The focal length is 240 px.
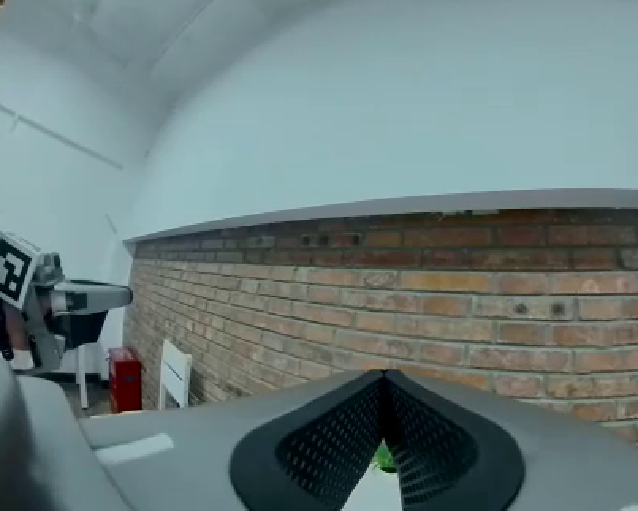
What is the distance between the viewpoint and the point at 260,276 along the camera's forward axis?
929 mm

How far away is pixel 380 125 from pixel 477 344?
1.971ft

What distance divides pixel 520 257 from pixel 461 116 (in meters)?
0.363

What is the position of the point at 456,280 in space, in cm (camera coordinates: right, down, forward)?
(32.2, 6.2, 49.7)

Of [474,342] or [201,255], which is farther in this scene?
[201,255]

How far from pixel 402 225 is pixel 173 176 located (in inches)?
61.36

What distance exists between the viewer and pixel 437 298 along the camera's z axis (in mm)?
517

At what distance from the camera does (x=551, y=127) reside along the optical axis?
29.9cm

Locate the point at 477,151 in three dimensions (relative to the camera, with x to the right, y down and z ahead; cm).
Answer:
(31.8, -22.5, 39.7)

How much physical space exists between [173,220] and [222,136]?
50.9 cm

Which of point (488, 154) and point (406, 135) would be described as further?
point (406, 135)

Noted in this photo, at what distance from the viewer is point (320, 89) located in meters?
0.772

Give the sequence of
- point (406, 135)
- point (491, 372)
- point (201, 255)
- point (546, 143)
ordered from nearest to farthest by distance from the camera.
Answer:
point (546, 143) → point (491, 372) → point (406, 135) → point (201, 255)

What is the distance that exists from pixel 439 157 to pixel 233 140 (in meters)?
0.955

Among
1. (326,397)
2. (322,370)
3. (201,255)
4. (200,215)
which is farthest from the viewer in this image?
(201,255)

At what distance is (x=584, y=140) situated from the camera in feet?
0.825

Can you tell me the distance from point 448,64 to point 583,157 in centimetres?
44.7

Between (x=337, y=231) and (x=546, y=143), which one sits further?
(x=337, y=231)

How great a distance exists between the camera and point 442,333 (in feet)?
1.611

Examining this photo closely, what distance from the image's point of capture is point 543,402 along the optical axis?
1.017ft

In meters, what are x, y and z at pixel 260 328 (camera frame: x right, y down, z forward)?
(-0.218, 0.261, 0.870)

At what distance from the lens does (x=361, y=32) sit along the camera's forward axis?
2.467ft

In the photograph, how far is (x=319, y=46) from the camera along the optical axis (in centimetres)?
89.2
